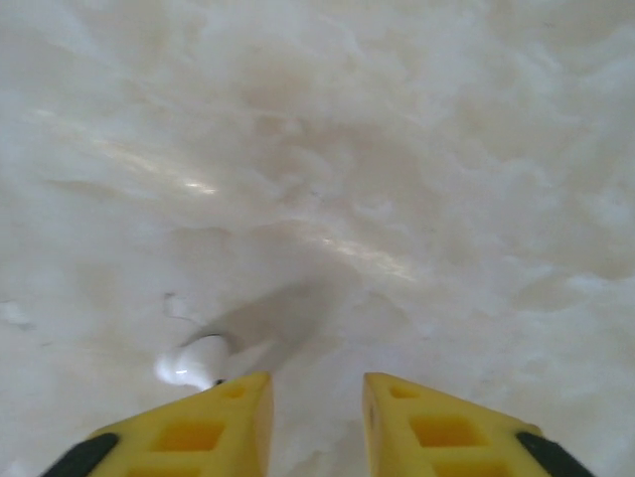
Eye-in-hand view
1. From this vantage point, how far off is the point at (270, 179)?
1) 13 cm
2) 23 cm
1)
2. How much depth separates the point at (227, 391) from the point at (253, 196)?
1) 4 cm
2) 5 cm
2)
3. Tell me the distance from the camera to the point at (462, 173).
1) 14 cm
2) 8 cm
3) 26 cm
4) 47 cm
1)
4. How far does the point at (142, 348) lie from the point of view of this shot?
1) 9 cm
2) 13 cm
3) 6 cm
2)
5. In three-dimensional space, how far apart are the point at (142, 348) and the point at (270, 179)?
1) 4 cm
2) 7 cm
2)
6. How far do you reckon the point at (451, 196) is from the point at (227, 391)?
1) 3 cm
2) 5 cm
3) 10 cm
3)
